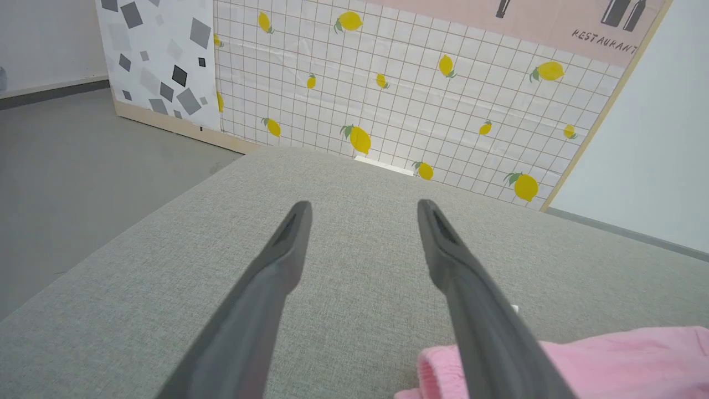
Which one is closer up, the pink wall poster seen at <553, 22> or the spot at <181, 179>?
the pink wall poster seen at <553, 22>
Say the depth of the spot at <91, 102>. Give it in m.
1.342 metres
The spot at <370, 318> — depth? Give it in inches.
8.9 inches
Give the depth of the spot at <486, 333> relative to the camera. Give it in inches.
2.7 inches
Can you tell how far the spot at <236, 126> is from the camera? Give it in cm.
108.5 centimetres
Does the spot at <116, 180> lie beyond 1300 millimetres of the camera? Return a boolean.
false
